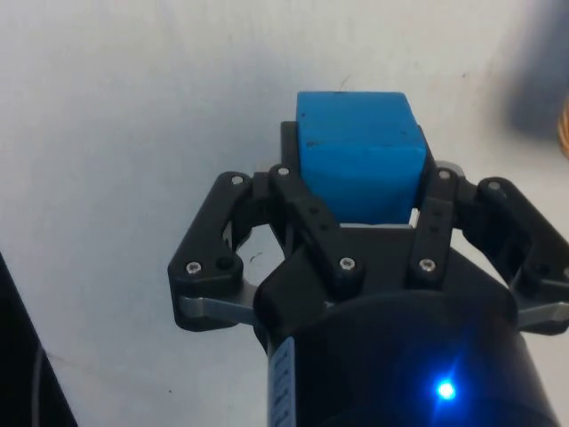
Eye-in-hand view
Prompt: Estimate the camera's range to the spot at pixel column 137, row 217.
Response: 18.0 inches

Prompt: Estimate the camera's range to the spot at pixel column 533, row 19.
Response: 13.8 inches

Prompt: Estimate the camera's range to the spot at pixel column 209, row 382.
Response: 22.9 inches

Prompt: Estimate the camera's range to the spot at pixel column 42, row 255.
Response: 19.1 inches

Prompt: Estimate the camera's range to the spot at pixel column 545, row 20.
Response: 13.8 inches

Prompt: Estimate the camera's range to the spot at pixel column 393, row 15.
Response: 13.9 inches

